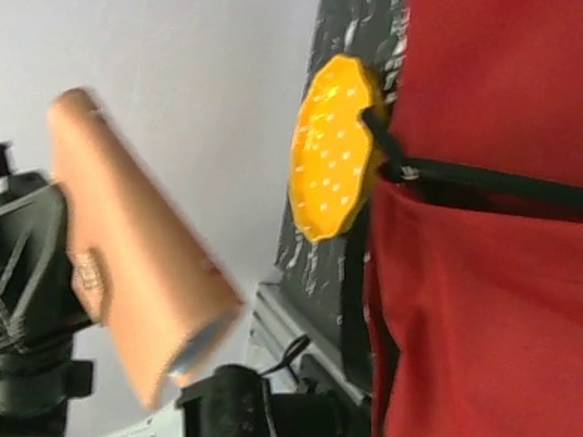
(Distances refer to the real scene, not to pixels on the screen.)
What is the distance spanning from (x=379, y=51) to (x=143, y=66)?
13.34 inches

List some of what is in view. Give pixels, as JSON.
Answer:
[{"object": "notebook", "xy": [131, 242]}]

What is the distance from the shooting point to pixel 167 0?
0.707 m

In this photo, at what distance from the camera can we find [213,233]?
2.815 ft

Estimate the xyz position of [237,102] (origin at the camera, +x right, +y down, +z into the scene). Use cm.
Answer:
(-7.4, -15.9, 79.2)

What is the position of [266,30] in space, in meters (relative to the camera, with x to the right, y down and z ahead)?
(-0.034, -0.247, 0.759)

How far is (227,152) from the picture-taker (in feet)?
2.696

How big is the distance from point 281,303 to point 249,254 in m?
0.170

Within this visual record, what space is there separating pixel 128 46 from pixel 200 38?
91mm

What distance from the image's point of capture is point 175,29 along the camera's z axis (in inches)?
28.57

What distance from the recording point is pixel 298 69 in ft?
2.610

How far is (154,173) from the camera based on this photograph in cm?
80.2

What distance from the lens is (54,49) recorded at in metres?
0.687

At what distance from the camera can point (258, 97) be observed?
2.616 feet
